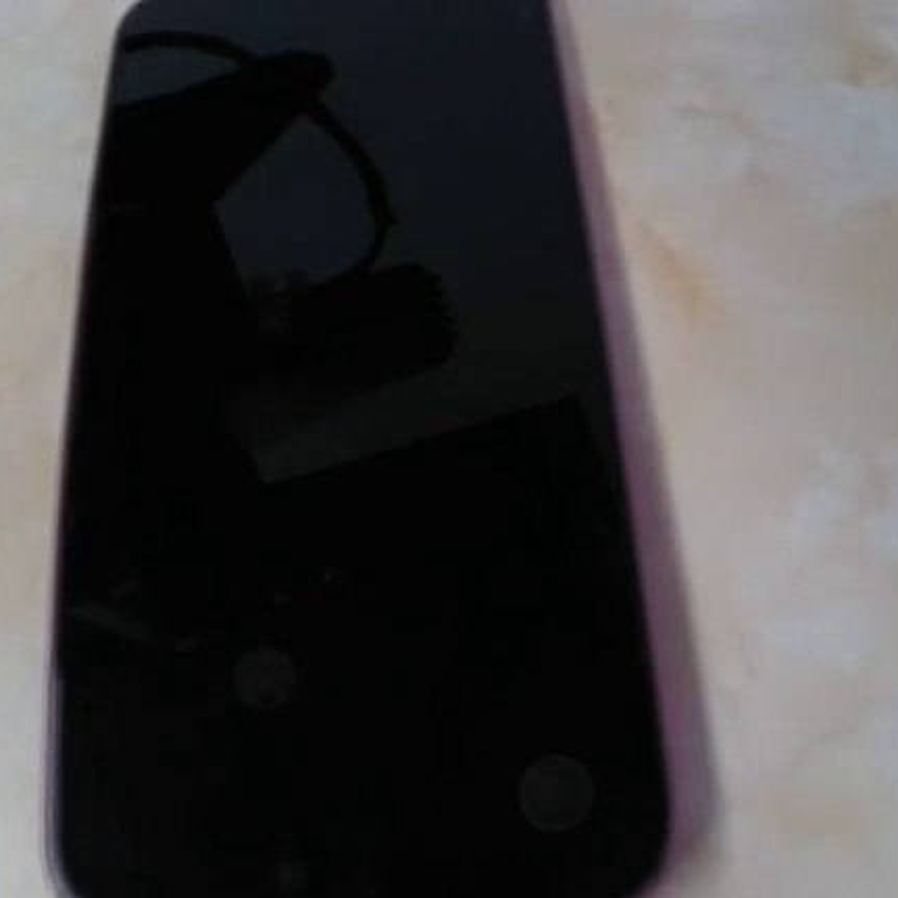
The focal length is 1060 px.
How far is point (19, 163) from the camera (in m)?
0.160
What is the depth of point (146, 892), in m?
0.110
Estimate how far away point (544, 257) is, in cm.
14.2
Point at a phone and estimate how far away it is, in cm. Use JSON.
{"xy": [371, 613], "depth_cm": 12.2}
